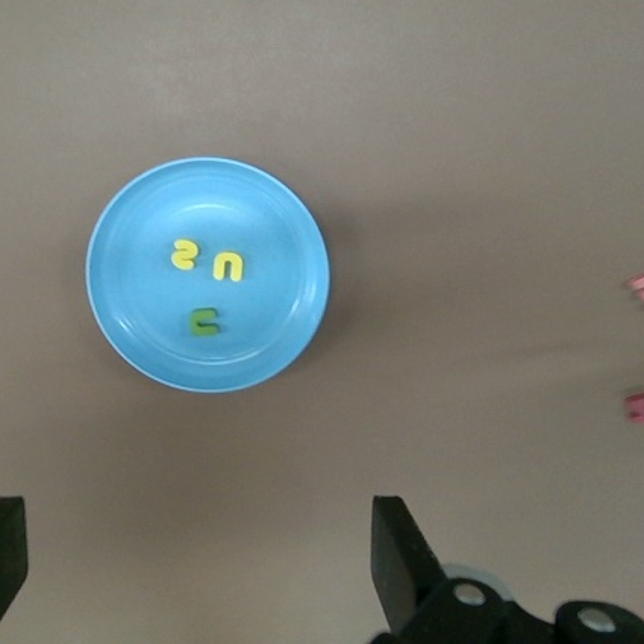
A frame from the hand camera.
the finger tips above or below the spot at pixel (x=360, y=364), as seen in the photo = below
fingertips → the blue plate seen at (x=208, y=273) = 34 cm
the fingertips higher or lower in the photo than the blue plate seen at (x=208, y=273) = lower
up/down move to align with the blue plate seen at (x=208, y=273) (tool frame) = up by 4 cm
